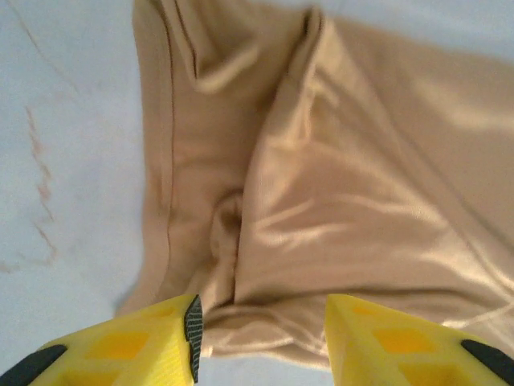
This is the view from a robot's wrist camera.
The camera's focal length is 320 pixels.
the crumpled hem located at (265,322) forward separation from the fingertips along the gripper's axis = 4.9 centimetres
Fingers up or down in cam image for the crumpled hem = down
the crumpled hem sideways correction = 0.2 centimetres to the right
